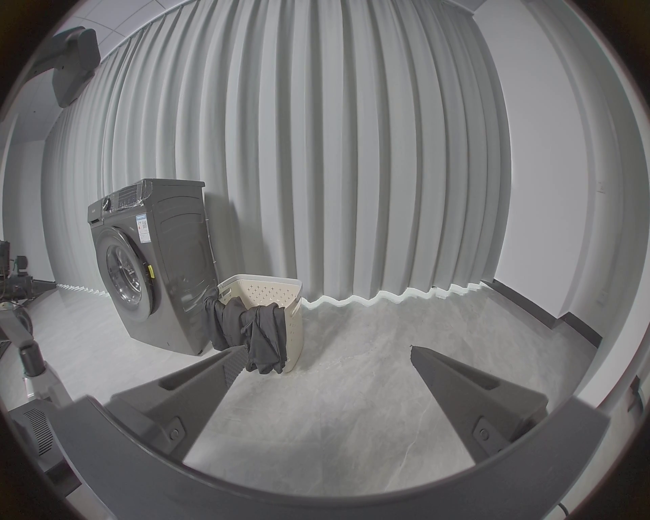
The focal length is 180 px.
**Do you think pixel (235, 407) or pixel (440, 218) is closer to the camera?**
pixel (235, 407)

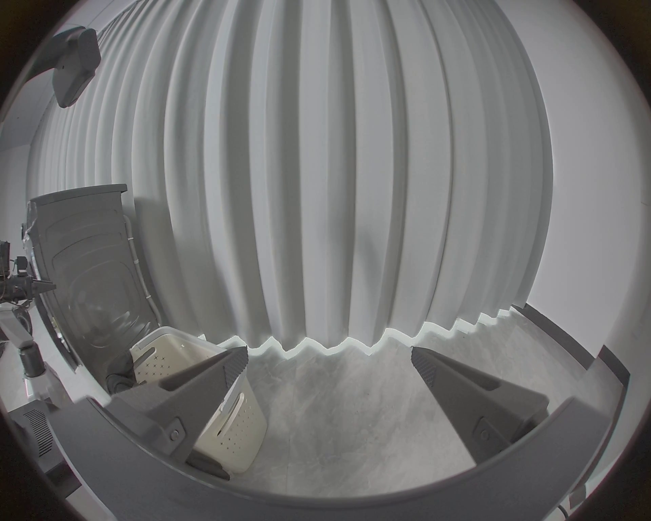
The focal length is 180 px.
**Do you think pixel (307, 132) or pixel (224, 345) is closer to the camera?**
pixel (307, 132)

